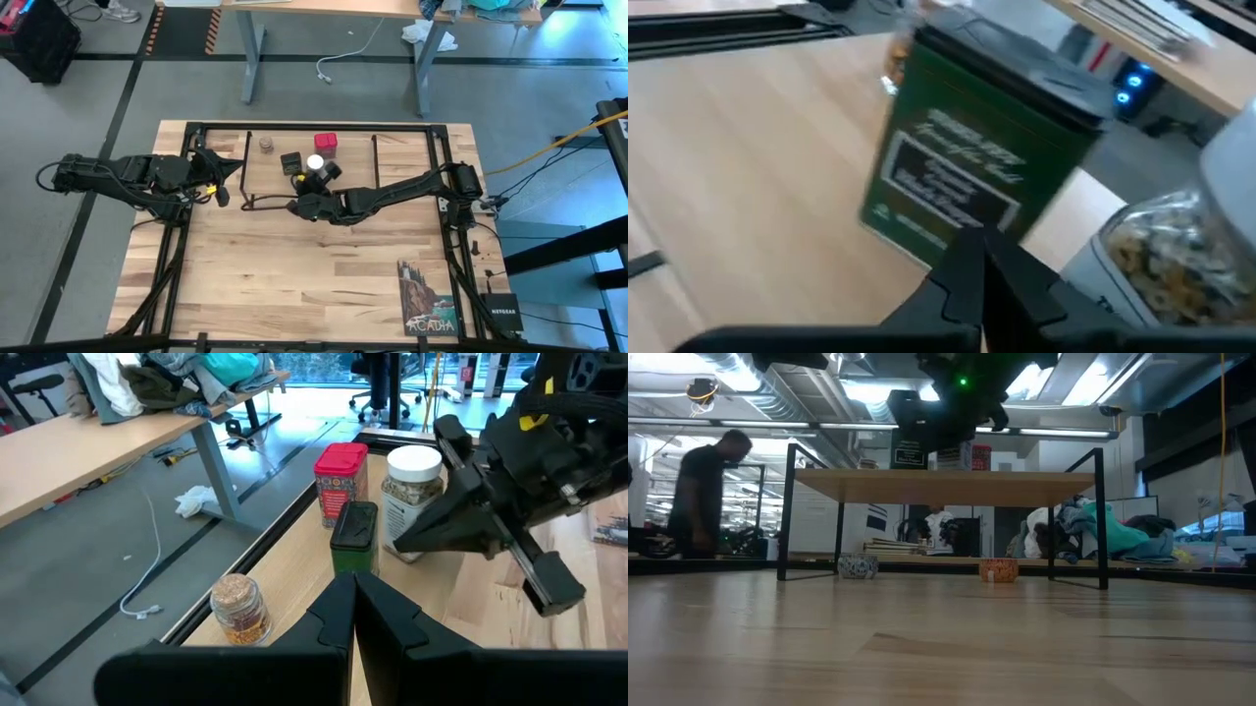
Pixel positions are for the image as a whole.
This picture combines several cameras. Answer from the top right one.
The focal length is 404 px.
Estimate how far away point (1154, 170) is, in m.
2.312
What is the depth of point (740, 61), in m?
0.213
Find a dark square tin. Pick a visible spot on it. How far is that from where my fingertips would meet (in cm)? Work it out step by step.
Where the fingertips would meet: pixel (981, 244), depth ~ 10.9 cm
Dark square tin: pixel (974, 159), depth ~ 12.0 cm
Forward = object depth - fingertip depth = 12.0 - 10.9 = 1.1 cm
Right of the fingertips ~ -0.1 cm
Down from the fingertips ~ -2.3 cm
Total distance = sqrt(forward**2 + right**2 + down**2) = sqrt(1.1**2 + (-0.1)**2 + (-2.3)**2) = 2.6 cm
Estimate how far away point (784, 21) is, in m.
0.514
